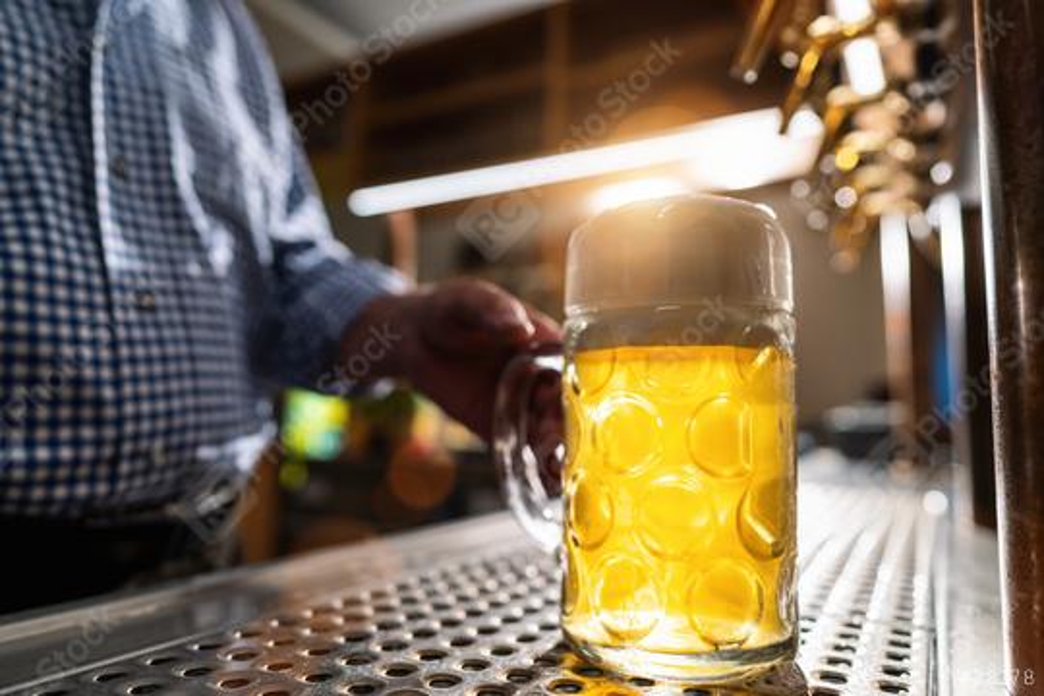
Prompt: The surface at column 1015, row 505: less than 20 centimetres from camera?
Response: No.

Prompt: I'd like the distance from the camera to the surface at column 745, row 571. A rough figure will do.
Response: 48 centimetres.

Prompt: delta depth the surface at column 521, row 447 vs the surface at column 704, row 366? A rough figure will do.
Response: 10 centimetres.

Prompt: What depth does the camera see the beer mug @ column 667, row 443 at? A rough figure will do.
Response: 48 centimetres.

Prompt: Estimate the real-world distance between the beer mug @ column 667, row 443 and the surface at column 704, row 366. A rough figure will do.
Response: 4 centimetres.

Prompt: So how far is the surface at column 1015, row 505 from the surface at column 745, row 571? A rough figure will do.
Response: 11 centimetres.

